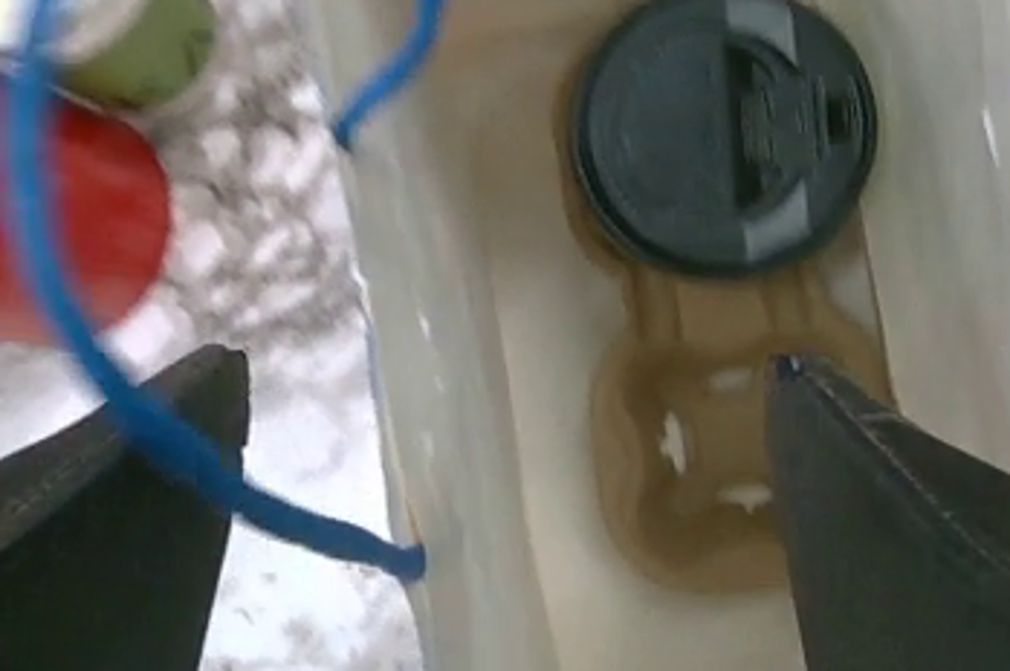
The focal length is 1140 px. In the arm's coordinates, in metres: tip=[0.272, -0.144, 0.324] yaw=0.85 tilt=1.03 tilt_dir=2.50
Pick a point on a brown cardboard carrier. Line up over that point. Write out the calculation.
Brown cardboard carrier: pixel (696, 461)
Spot straight below the gripper: (628, 389)
Gap right in the picture ≈ 0.024 m
Gap up in the picture ≈ -0.027 m
Picture right, in the arm's axes = (cos(yaw), sin(yaw)) = (cos(0.85), sin(0.85)) = (0.660, 0.751)
Picture up, in the arm's axes = (-sin(yaw), cos(yaw)) = (-0.751, 0.660)
Move = gap right × picture right + gap up × picture up = 0.024 × (0.660, 0.751) + (-0.027) × (-0.751, 0.660) = (0.036, 0.000) m
Target = tip + move = (0.272, -0.144) + (0.036, 0.000) = (0.308, -0.144) m
Length of the move = √(0.036² + 0.000²) = 0.036 m
Lined up before moving (within 0.02 m)? 0.036 ≥ 0.02, so no
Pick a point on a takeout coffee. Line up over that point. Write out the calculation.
Takeout coffee: pixel (727, 128)
Spot straight below the gripper: (628, 389)
Gap right in the picture ≈ 0.034 m
Gap up in the picture ≈ 0.073 m
Picture right, in the arm's axes = (cos(yaw), sin(yaw)) = (cos(0.85), sin(0.85)) = (0.660, 0.751)
Picture up, in the arm's axes = (-sin(yaw), cos(yaw)) = (-0.751, 0.660)
Move = gap right × picture right + gap up × picture up = 0.034 × (0.660, 0.751) + 0.073 × (-0.751, 0.660) = (-0.032, 0.074) m
Target = tip + move = (0.272, -0.144) + (-0.032, 0.074) = (0.240, -0.070) m
Length of the move = √((-0.032)² + 0.074²) = 0.081 m
Lined up before moving (within 0.02 m)? 0.081 ≥ 0.02, so no
